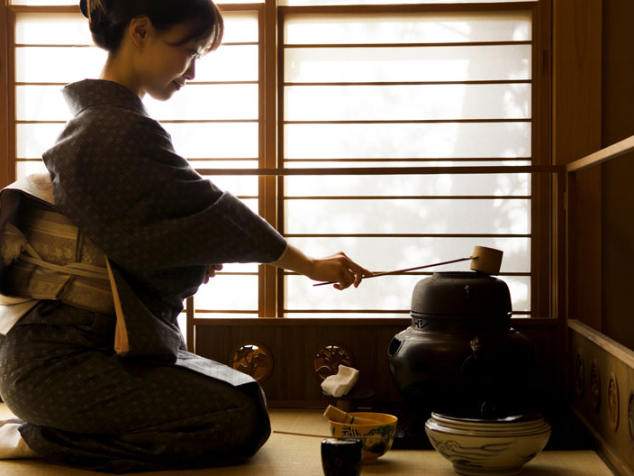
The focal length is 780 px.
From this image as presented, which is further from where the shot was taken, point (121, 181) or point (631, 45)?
point (631, 45)

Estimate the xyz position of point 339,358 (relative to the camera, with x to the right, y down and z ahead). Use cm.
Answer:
(9, 47, 305)

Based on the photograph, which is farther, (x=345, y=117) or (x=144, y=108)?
(x=345, y=117)

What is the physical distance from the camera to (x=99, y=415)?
2149mm

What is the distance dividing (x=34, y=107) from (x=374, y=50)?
1.49 m

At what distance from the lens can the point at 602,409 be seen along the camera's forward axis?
239cm

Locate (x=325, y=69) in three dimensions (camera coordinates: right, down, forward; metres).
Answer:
(0.04, -0.70, 3.27)

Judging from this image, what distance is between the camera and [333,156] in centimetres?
327

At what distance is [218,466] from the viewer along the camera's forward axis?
2.22m

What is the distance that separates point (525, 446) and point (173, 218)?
1.12 metres

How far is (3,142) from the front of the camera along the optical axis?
11.1 ft

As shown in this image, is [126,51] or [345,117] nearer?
[126,51]

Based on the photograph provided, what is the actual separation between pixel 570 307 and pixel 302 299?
1.08m

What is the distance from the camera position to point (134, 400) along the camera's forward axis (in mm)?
2158

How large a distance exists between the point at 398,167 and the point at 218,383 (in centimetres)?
125

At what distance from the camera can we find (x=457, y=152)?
10.5ft

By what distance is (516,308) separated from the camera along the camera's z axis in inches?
125

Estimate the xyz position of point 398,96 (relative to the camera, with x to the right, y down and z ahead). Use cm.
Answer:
(34, -58, 324)

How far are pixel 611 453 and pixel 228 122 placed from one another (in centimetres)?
198

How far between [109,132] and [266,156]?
116 centimetres

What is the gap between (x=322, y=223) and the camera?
3256 mm
